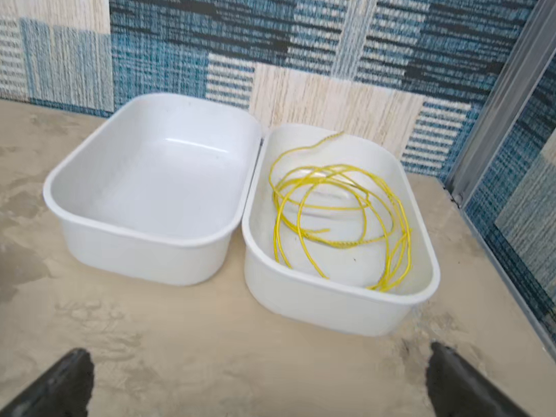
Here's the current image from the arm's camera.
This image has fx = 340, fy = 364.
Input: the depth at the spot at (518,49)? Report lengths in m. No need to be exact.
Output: 0.46 m.
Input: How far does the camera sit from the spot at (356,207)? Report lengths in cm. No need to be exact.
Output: 43 cm.
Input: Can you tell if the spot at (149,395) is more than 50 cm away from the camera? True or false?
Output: False.
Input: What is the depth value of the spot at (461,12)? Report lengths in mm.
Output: 446 mm.
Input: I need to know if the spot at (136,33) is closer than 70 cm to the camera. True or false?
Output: True.
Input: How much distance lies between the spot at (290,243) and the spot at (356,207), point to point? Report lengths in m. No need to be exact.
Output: 0.11 m.
